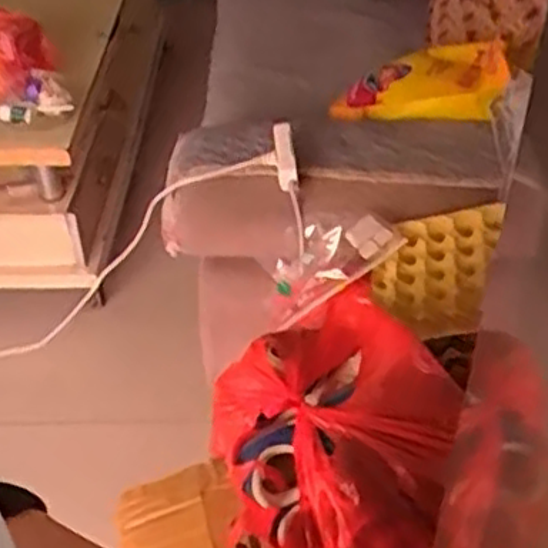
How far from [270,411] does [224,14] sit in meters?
1.652

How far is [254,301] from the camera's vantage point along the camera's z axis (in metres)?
1.402

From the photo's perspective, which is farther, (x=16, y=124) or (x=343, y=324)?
(x=16, y=124)

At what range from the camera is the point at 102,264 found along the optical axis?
6.043ft

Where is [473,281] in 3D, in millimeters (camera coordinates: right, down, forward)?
(290, 12, 1229)

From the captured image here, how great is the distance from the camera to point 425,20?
5.950 ft

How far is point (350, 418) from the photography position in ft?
3.080

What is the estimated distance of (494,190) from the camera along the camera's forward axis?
137.6cm

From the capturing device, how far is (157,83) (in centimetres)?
206.5

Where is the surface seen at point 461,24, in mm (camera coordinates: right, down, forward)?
(381, -504, 1725)

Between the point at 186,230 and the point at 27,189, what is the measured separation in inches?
19.17

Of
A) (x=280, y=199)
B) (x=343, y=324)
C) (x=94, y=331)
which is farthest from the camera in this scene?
(x=94, y=331)

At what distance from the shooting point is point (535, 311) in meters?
1.474

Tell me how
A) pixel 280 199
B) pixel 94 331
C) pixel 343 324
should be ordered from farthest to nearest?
pixel 94 331 > pixel 280 199 > pixel 343 324

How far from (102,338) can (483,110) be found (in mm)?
918

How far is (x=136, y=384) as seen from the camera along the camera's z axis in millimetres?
1810

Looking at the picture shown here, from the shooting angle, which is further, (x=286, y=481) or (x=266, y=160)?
(x=266, y=160)

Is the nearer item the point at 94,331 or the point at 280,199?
the point at 280,199

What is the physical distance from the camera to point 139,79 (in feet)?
6.922

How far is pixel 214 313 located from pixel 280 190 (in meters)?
0.237

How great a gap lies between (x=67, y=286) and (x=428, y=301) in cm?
90.3

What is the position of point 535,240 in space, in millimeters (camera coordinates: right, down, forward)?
(442, -56, 1418)

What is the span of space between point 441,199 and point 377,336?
0.457 meters
